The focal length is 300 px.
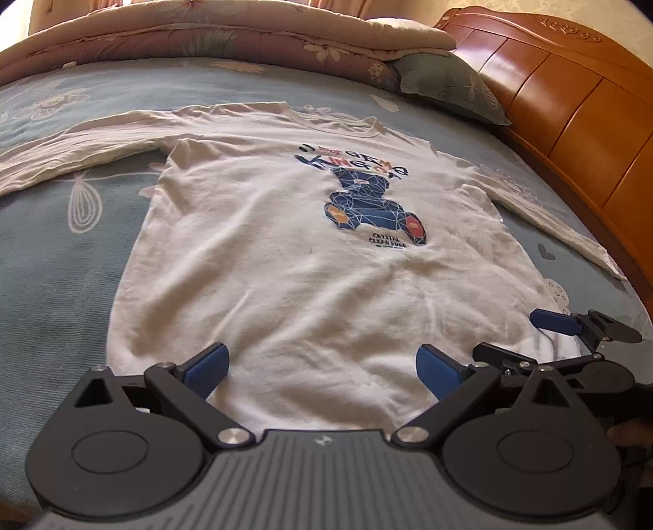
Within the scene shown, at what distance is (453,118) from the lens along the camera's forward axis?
2.723 ft

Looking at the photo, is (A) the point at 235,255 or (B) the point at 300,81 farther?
(B) the point at 300,81

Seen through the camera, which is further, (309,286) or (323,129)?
(323,129)

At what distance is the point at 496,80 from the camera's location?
88.4cm

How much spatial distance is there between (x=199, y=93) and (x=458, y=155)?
51.1 cm

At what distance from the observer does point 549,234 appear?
1.367 ft

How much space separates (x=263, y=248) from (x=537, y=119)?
105.9 centimetres

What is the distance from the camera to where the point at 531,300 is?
0.274m

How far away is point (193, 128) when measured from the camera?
327 mm

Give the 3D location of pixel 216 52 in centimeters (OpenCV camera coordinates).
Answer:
(-32.0, -67.1, 69.1)

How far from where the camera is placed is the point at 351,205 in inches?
11.37

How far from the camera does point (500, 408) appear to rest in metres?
0.084

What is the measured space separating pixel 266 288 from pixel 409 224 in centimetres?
16.4

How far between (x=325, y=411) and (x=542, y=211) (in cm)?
57.7

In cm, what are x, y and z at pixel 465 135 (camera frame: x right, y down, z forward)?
(39.3, -38.8, 71.3)

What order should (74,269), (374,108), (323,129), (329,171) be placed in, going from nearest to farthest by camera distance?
(74,269), (329,171), (323,129), (374,108)

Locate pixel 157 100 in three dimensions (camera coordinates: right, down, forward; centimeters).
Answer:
(-26.6, -28.1, 37.4)

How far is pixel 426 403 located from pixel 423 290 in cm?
9.6

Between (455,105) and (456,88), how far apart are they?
0.200 ft

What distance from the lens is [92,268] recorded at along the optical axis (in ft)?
0.534

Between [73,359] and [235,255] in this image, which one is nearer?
[73,359]

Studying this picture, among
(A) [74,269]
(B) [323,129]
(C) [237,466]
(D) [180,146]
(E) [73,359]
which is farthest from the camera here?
(B) [323,129]

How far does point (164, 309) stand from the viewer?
0.157 m
